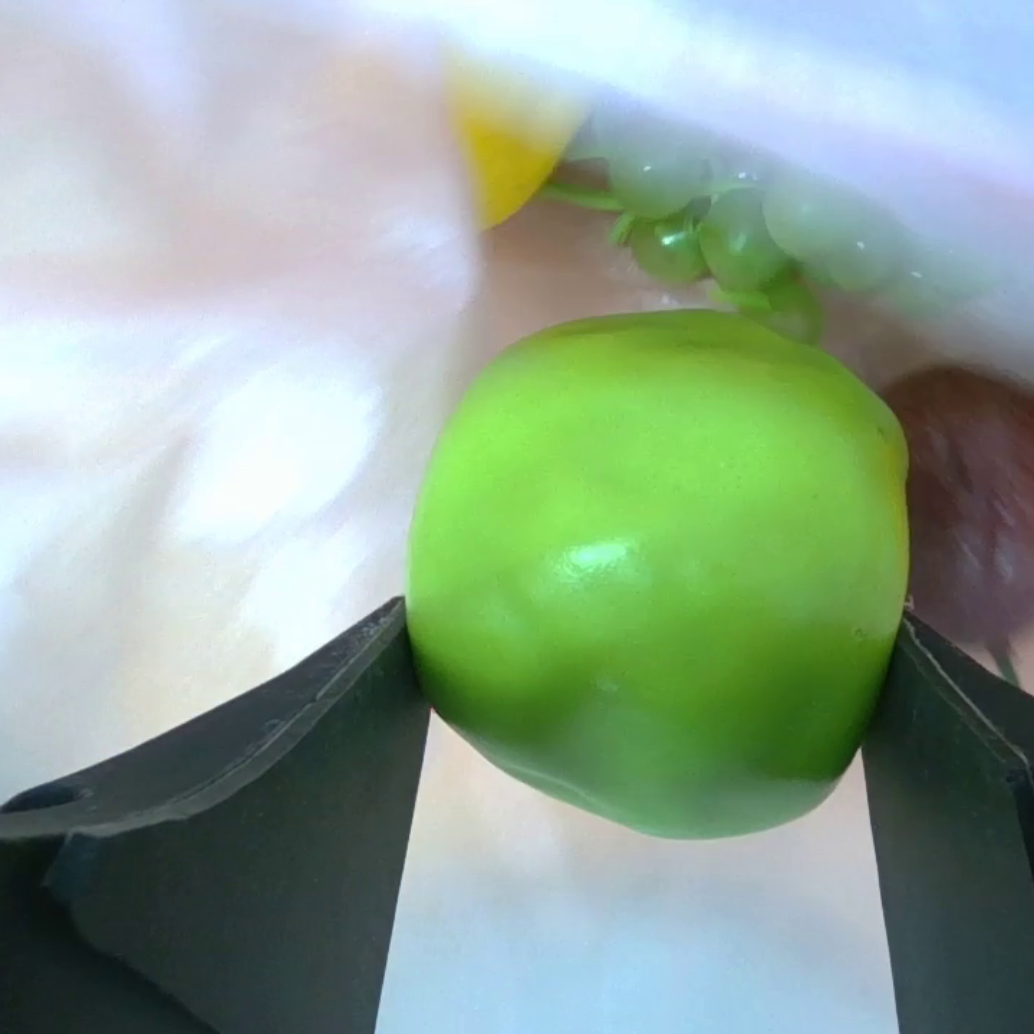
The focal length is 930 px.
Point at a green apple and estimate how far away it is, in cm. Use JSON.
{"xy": [661, 565], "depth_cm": 10.5}
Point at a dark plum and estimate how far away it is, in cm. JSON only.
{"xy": [994, 500], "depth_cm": 19.1}
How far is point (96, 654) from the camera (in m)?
0.258
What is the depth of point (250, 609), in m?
0.252
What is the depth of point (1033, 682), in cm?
25.1
